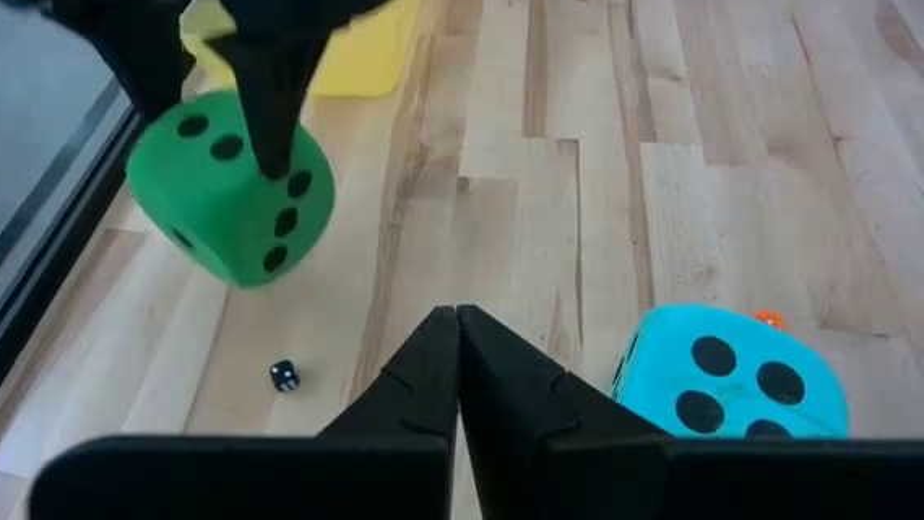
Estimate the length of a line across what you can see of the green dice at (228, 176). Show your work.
True size ≈ 10.1 cm
Edge pixels: (166, 114), (305, 253)
Apparent size = sqrt((305 - 166)^2 + (253 - 114)^2) = 197 px
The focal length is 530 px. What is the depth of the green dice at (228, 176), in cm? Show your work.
Depth = focal length * true size / apparent size = 530 * 10.1 / 197 = 27.2 cm
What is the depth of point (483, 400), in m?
0.081
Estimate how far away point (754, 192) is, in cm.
35.4
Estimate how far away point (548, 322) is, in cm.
31.8
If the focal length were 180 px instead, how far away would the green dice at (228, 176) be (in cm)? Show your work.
Depth = focal length * true size / apparent size = 180 * 10.1 / 197 = 9.2 cm
